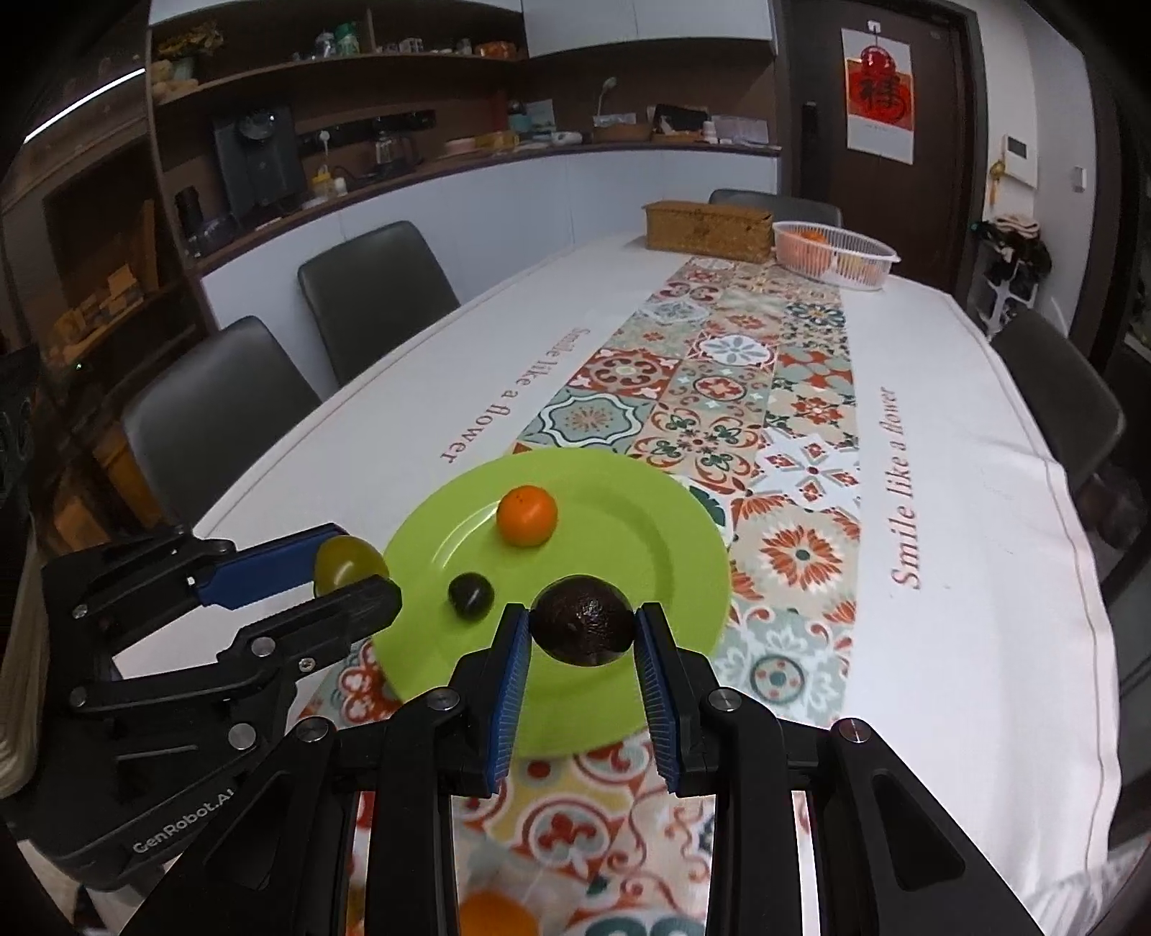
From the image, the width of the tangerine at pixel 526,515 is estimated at 0.040 meters.
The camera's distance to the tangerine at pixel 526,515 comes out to 0.269 meters.
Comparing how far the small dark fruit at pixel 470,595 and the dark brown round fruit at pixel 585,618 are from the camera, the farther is the small dark fruit.
